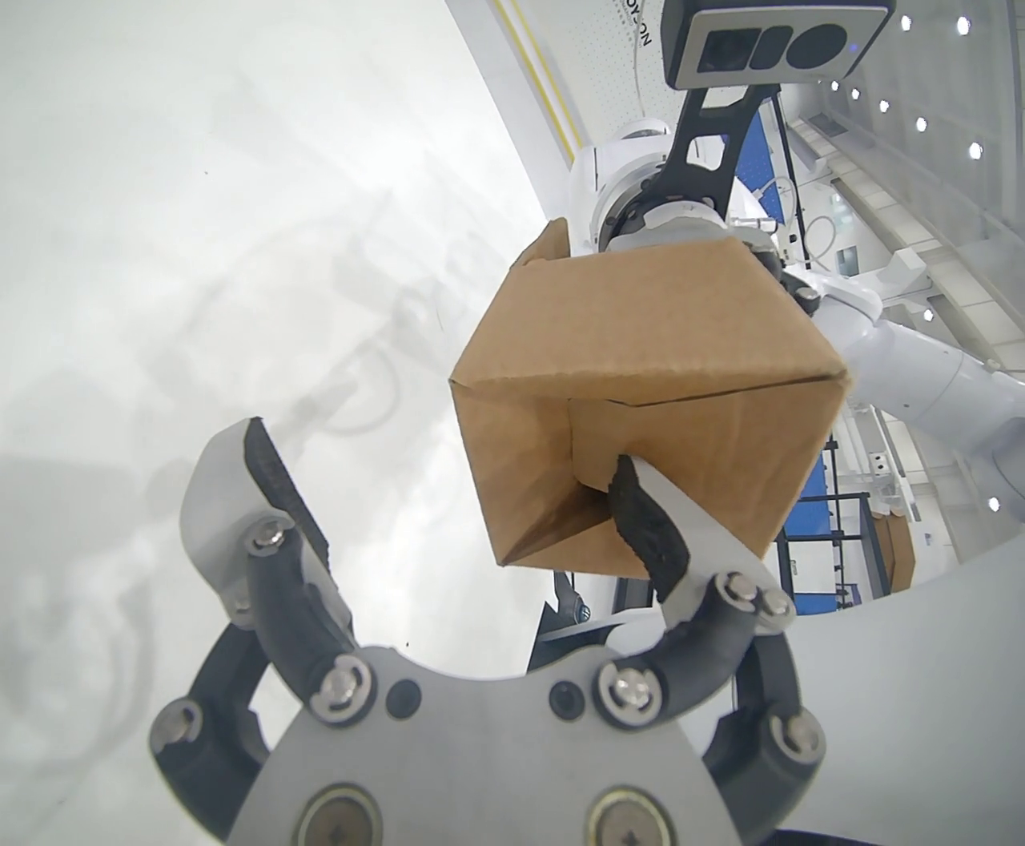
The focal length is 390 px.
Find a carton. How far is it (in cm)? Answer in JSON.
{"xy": [677, 356], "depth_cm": 8.0}
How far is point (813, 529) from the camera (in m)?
3.121
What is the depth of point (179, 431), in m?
0.182
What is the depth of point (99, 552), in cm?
15.0
